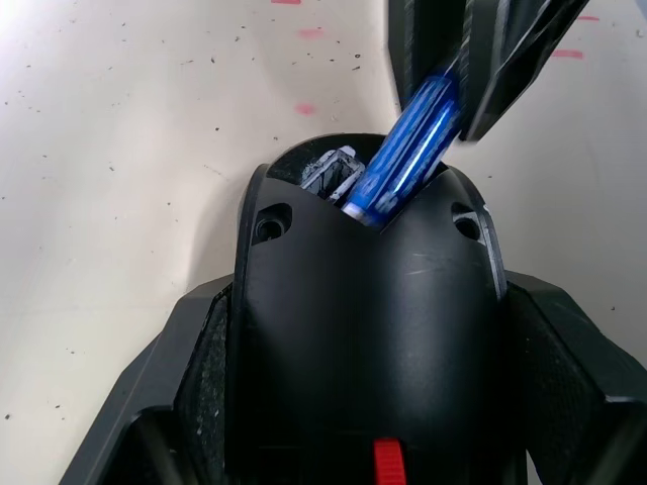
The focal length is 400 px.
depth from camera for point 99,343
Give it in m. -> 0.098 meters
Pick the nearer of point 617,317 and point 480,89. -> point 480,89
Is point 418,427 further back in the scene than point 310,154? -> no
So which is further, point 430,124 or point 560,392? -> point 430,124
